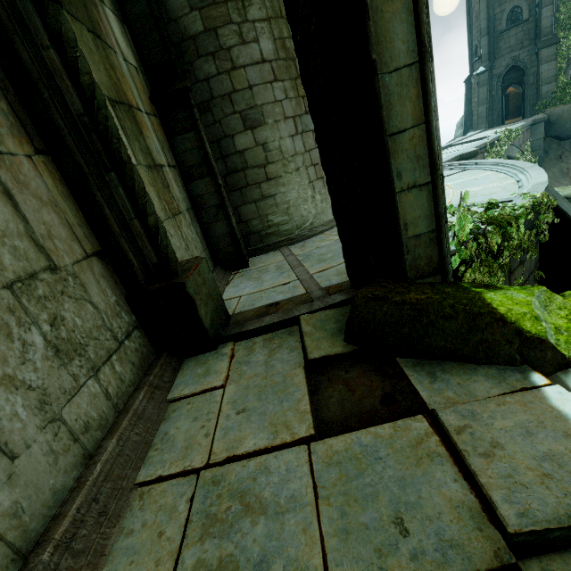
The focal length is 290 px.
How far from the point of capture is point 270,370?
281 centimetres

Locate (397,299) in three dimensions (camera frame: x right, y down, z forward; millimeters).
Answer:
(1007, 124, 2568)

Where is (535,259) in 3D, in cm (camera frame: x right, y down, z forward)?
(449, -47, 512)

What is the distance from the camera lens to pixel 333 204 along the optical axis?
3201mm

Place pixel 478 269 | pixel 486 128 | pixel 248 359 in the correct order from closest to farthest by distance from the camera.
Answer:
pixel 248 359 → pixel 478 269 → pixel 486 128

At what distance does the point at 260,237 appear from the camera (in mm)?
7492

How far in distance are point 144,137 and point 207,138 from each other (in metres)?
1.99

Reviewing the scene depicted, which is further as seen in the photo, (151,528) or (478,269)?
(478,269)

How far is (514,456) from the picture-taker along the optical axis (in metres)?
1.46

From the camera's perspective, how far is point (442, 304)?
2396 millimetres

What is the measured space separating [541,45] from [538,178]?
21.0 metres

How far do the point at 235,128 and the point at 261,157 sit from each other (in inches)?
33.1

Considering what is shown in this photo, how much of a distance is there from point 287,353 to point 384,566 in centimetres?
184

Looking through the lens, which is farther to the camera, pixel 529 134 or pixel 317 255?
pixel 529 134

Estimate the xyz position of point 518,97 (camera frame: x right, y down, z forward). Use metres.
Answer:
(19.78, -15.92, 24.20)

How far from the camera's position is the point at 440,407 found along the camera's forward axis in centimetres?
192

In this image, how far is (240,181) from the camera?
22.9ft

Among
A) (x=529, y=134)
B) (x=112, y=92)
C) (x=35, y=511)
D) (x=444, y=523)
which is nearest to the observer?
(x=444, y=523)

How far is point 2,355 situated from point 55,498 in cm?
97

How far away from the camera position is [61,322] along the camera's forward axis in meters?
2.23

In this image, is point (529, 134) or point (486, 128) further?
point (486, 128)

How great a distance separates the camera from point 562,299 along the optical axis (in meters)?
2.63

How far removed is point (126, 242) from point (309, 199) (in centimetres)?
535
